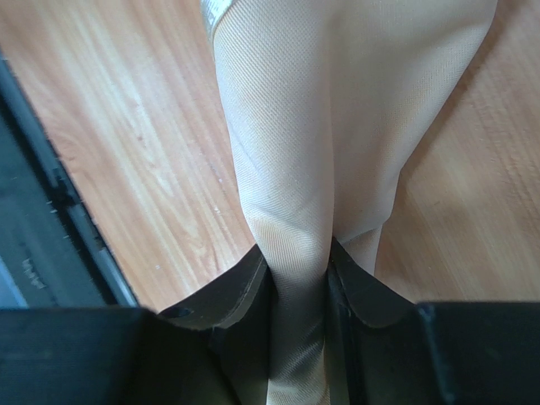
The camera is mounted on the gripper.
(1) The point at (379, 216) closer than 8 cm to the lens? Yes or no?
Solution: no
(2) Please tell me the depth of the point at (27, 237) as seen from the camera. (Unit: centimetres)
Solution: around 30.6 cm
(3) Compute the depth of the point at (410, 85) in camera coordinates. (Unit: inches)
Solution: around 4.2 in
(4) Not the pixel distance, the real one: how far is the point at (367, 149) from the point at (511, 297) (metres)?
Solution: around 0.074 m
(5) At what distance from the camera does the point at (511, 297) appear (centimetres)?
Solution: around 12.1 cm
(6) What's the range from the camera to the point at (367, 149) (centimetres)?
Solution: around 11.6 cm
